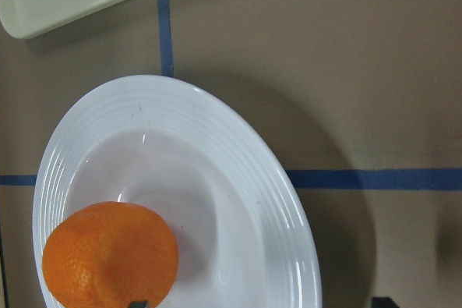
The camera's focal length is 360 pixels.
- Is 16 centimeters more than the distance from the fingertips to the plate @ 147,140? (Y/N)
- Y.
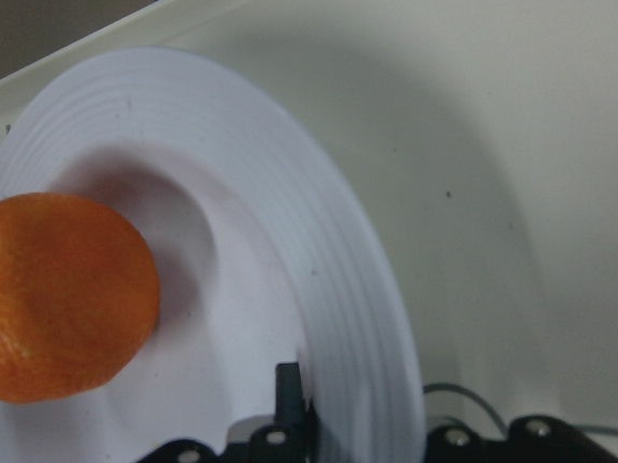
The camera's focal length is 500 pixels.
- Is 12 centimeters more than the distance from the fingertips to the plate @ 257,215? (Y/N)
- Y.
